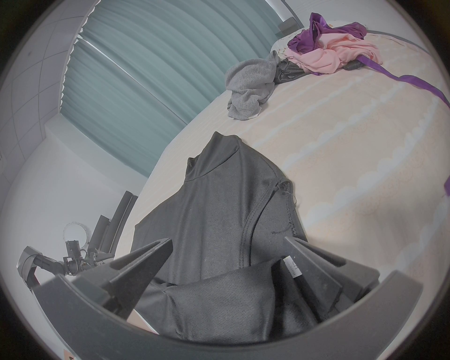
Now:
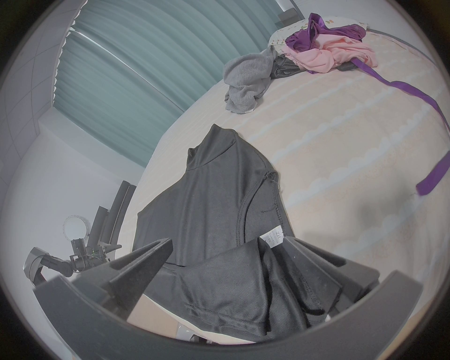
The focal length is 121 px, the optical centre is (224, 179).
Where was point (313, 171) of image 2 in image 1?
[336, 178]
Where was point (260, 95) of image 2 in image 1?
[264, 99]
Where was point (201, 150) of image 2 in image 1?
[202, 160]
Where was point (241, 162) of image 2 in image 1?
[246, 170]
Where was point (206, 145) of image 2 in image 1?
[207, 154]
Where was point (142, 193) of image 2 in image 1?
[142, 205]
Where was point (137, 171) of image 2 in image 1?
[141, 182]
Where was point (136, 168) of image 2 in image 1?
[140, 178]
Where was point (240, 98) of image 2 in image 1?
[243, 102]
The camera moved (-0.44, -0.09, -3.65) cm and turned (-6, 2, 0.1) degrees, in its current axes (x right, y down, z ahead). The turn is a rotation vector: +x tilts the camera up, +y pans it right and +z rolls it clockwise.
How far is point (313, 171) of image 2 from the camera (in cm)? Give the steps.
In image 1: (336, 178)
Lens distortion: too large to triangulate
Depth ≈ 13.6 cm
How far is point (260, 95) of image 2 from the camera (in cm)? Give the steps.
In image 1: (264, 99)
Lens distortion: too large to triangulate
Depth ≈ 30.3 cm
